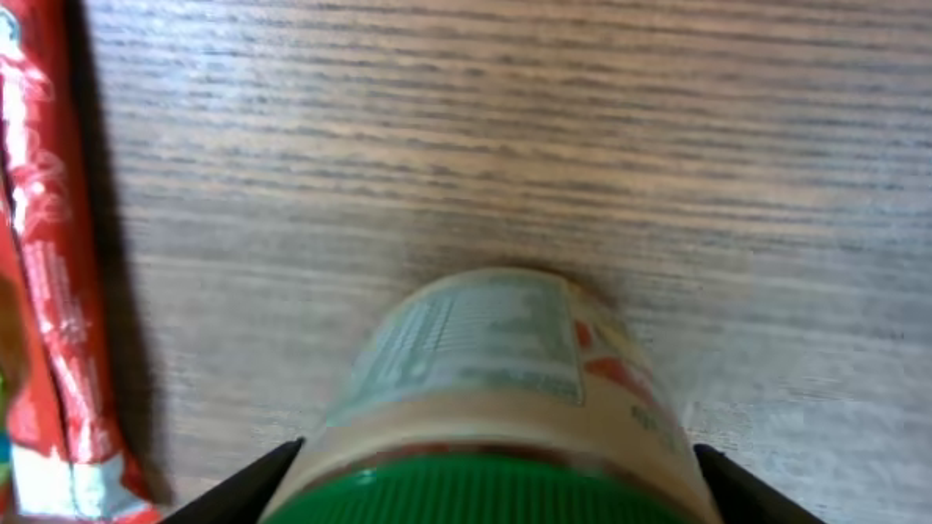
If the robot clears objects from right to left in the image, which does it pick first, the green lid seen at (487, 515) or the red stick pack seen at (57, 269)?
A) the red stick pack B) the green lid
B)
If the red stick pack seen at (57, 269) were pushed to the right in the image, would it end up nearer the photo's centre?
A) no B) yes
B)
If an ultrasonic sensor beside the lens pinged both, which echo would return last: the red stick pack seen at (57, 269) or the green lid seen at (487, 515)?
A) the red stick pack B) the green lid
A)
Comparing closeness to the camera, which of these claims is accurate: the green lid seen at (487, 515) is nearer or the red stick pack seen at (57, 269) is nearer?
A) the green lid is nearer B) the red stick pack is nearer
A)
